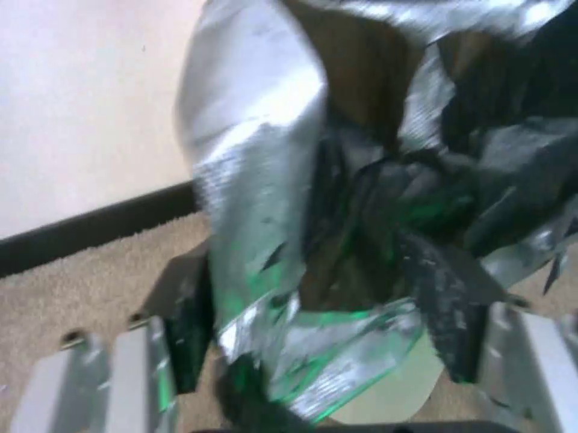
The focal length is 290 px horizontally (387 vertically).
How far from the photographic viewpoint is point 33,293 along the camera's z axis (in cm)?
44.3

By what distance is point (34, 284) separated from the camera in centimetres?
45.4

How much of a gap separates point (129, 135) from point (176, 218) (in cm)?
13.9

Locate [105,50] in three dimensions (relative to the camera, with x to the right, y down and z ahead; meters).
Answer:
(-0.256, -0.177, 0.405)

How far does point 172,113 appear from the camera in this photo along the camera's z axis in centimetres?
48.4

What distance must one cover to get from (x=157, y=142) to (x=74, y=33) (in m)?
0.153

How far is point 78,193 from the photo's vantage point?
47.2 cm

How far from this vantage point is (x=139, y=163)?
0.494 meters

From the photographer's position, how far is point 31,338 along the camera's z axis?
0.397 meters

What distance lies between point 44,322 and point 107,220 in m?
0.146

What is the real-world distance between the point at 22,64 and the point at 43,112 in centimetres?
4.9

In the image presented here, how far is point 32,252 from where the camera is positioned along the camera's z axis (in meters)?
0.473

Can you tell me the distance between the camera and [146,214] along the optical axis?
53.2 centimetres

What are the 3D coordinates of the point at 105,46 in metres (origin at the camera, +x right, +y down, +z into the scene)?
(-0.255, -0.180, 0.404)

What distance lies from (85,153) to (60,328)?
19.5 cm

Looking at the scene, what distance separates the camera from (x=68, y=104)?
41.1 cm

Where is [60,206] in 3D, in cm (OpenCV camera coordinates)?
(-36.8, -1.5, 46.8)

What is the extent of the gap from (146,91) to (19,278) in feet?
0.986
